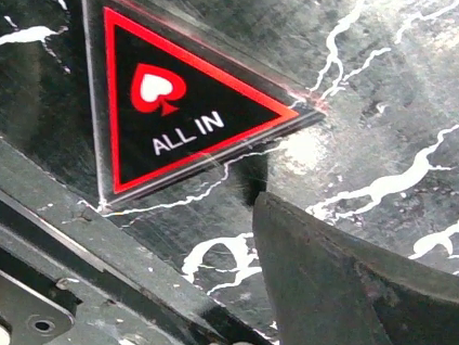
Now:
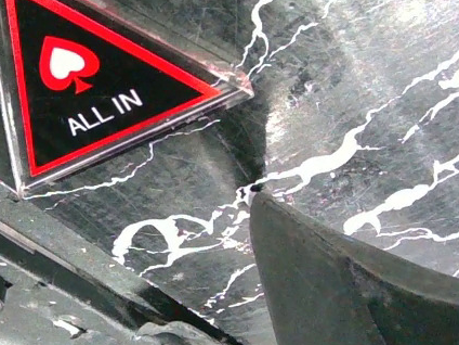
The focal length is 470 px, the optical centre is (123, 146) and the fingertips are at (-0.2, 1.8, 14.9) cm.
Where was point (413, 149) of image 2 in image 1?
out of view
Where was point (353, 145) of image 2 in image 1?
[424, 165]
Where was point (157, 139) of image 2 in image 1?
[233, 159]
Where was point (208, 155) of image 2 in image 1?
[280, 175]
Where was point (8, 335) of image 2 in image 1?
out of view
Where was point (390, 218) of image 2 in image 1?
out of view
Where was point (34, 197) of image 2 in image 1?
[112, 215]
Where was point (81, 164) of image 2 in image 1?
[161, 182]
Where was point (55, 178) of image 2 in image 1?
[135, 196]
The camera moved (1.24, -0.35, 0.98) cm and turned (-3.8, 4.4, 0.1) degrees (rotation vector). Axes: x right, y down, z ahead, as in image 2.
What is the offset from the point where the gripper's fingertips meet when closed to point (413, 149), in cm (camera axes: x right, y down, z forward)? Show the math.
In image 1: out of view, so can't triangulate
Depth by eye ≈ 13.7 cm
Right of the camera = (x - centre x) · depth / focal length = (413 - 123) · 13.7 / 470 = 8.5 cm
Down from the camera = (y - centre y) · depth / focal length = (149 - 146) · 13.7 / 470 = 0.1 cm
Offset = (right, down, depth) - fingertips = (8.5, 0.1, 13.7) - (-0.2, 1.8, 14.9) = (8.7, -1.7, -1.2) cm
Between the fingers? no
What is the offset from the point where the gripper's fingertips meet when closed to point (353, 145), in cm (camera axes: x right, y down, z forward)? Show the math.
In image 1: (424, 165)
Lens distortion: small, but the shift is too small to rely on once the turn is undone
Depth by eye ≈ 13.5 cm
Right of the camera = (x - centre x) · depth / focal length = (353 - 123) · 13.5 / 470 = 6.6 cm
Down from the camera = (y - centre y) · depth / focal length = (145 - 146) · 13.5 / 470 = 0.0 cm
Offset = (right, down, depth) - fingertips = (6.6, 0.0, 13.5) - (-0.2, 1.8, 14.9) = (6.8, -1.8, -1.4) cm
Between the fingers? no
